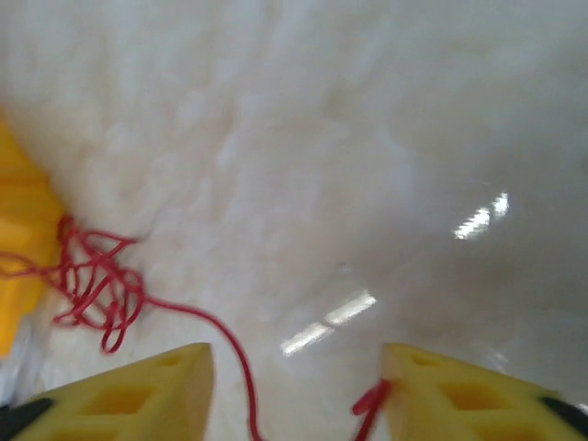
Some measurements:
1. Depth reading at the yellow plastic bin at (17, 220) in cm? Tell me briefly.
Estimated at 19.9 centimetres.
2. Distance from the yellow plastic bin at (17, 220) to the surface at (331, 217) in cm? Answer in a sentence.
They're about 18.1 centimetres apart.
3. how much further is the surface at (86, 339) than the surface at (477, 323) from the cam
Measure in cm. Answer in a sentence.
That's about 13.4 centimetres.
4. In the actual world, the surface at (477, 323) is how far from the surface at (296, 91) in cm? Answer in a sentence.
The distance is about 9.9 centimetres.
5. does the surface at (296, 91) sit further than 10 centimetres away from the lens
yep
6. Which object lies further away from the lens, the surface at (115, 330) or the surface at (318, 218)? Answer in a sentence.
The surface at (115, 330) is further away.
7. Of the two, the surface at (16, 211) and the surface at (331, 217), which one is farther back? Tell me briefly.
Looks like the surface at (16, 211).
